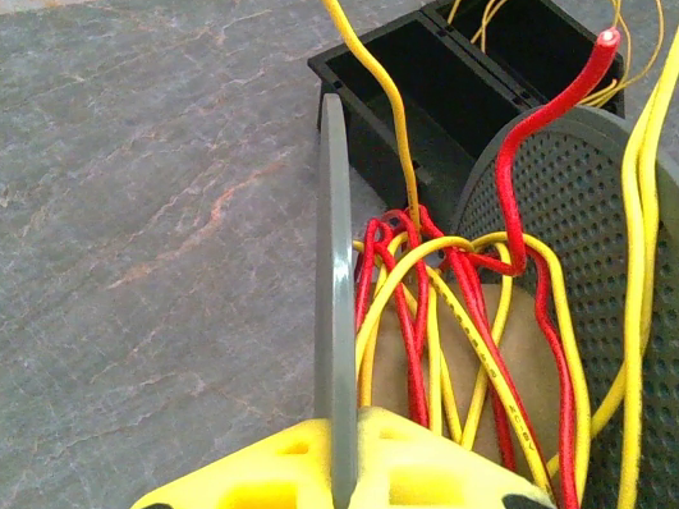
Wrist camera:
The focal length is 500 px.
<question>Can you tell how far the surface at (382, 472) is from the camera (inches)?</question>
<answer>2.7 in</answer>
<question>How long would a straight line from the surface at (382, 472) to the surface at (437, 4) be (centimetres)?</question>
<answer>45.1 cm</answer>
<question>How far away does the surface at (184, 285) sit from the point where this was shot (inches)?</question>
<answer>14.9 in</answer>
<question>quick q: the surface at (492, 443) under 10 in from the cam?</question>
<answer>Yes</answer>
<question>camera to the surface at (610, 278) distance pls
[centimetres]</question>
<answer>11.7 cm</answer>
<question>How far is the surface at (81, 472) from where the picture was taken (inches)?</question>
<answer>12.4 in</answer>
